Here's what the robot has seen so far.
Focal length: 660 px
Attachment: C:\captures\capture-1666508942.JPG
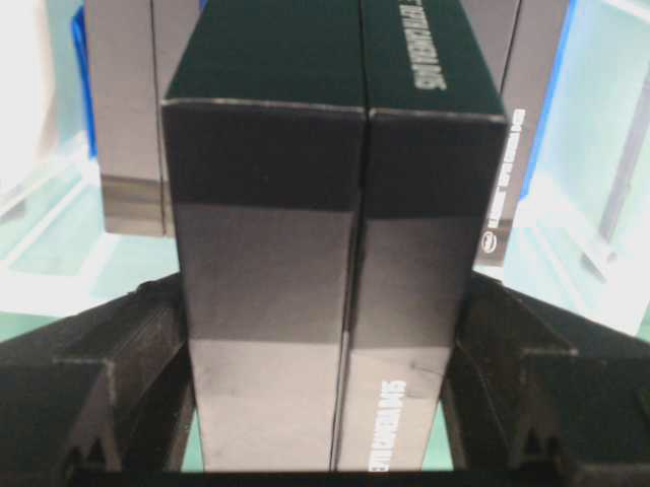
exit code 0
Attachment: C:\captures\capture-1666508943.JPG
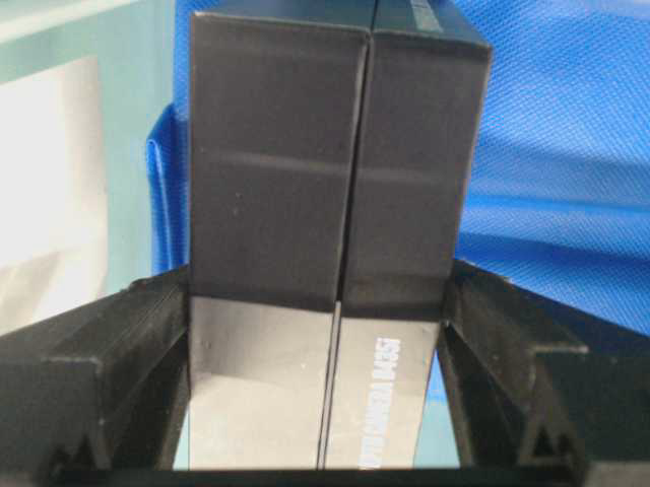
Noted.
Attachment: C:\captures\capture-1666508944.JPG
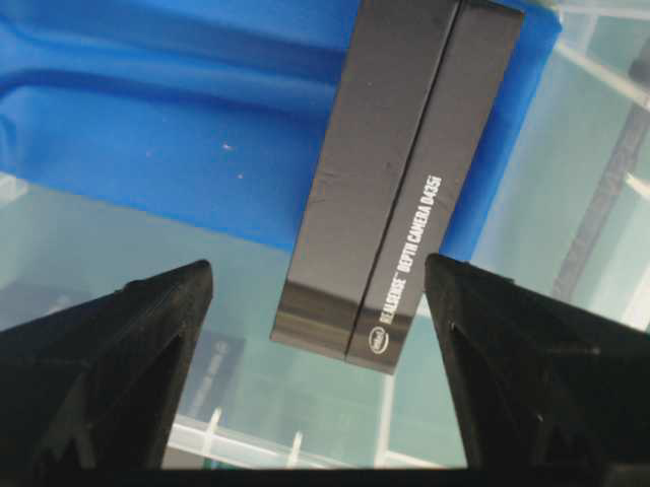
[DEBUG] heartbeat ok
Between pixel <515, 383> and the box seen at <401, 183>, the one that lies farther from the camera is the box seen at <401, 183>.
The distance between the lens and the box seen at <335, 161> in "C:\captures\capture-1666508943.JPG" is 11.7cm.
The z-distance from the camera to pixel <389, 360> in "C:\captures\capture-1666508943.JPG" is 13.6cm.
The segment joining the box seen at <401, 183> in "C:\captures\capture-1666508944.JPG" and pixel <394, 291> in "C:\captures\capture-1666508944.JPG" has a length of 4.2cm.
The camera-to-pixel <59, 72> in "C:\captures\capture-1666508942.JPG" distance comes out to 35.6cm.
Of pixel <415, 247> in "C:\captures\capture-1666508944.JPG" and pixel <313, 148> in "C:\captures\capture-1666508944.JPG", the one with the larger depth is pixel <313, 148> in "C:\captures\capture-1666508944.JPG".
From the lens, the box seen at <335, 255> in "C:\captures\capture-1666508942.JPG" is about 11.3cm away.
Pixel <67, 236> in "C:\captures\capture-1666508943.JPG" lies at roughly 16.3cm from the camera.
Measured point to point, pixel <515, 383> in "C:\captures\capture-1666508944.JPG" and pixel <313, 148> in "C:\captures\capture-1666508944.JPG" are 23.1cm apart.
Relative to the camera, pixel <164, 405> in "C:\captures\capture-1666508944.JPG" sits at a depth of 13.0cm.
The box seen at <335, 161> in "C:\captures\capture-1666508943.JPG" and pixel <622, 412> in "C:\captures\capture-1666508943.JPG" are 6.2cm apart.
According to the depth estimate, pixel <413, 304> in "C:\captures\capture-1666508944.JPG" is 25.1cm from the camera.
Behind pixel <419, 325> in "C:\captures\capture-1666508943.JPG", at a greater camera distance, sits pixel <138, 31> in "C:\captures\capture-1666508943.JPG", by 4.5cm.
